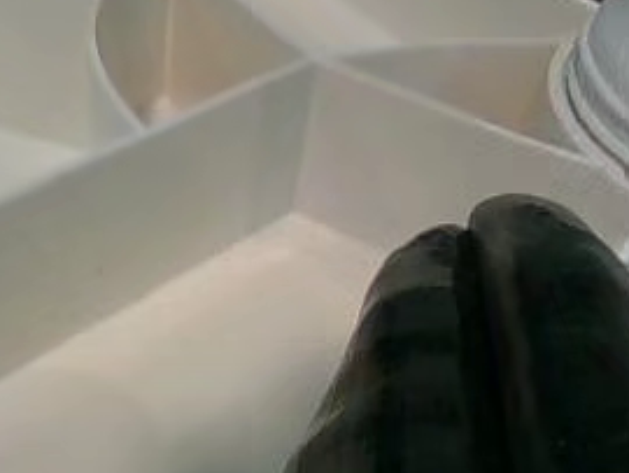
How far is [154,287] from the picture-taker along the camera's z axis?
0.543ft

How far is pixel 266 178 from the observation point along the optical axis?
176 mm

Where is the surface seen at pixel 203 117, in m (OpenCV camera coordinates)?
(-0.019, -0.021, 0.167)

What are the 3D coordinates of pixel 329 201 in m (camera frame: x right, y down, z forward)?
(0.003, -0.007, 0.176)

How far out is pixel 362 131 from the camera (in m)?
0.172

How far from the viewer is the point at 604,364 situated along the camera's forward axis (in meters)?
0.065

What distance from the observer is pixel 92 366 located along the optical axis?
0.151 m

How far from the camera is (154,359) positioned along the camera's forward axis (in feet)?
0.506

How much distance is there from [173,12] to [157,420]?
10.2cm

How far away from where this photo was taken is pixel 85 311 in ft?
0.510

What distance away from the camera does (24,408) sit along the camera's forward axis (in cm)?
14.4

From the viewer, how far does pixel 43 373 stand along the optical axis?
14.9cm

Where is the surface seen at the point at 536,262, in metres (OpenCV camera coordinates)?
(0.018, 0.002, 0.077)
